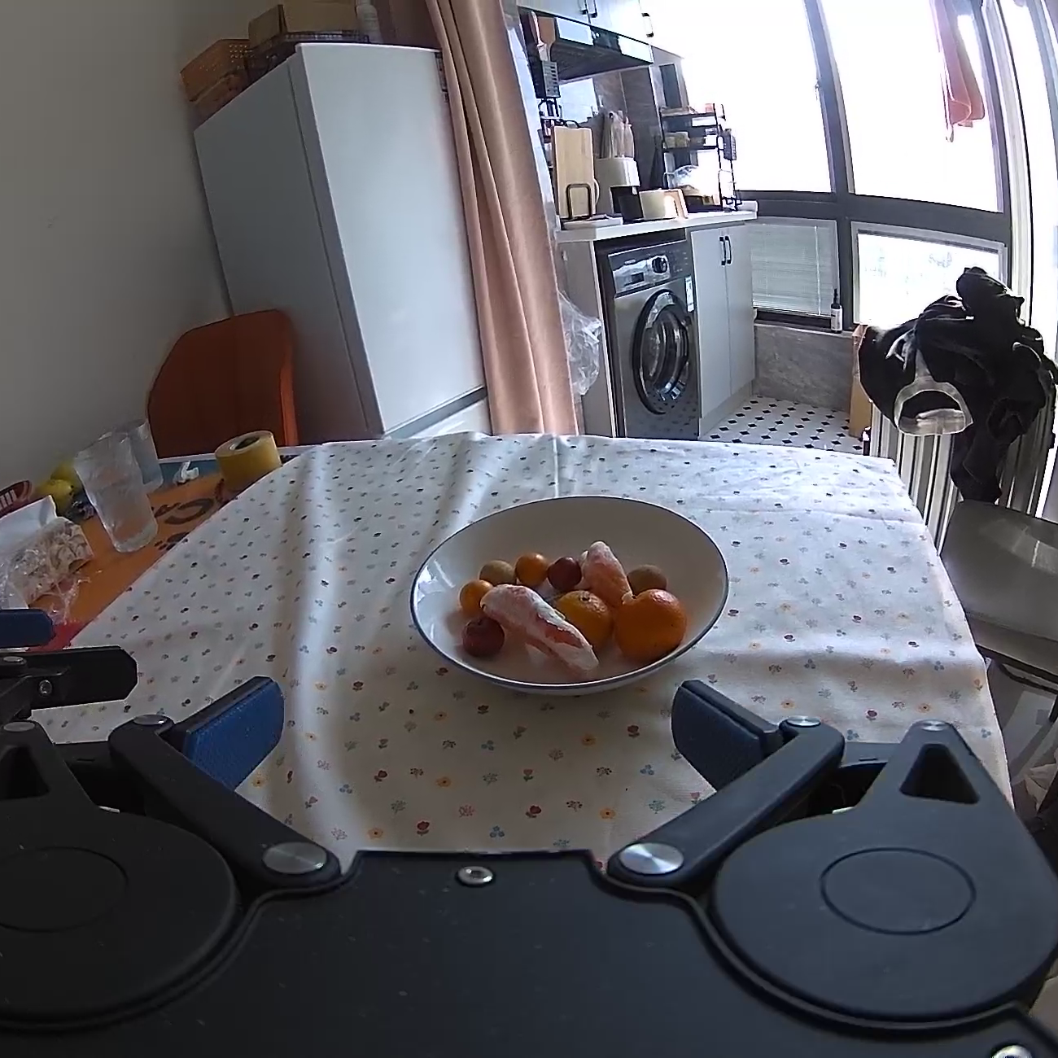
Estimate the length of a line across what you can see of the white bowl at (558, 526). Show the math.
Real size ≈ 20.5 cm
Edges: (411, 595), (727, 595)
Size in pixels = 727 - 411 = 316 px
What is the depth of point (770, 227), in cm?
237.3
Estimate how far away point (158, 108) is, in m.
1.115
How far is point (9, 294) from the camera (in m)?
1.010
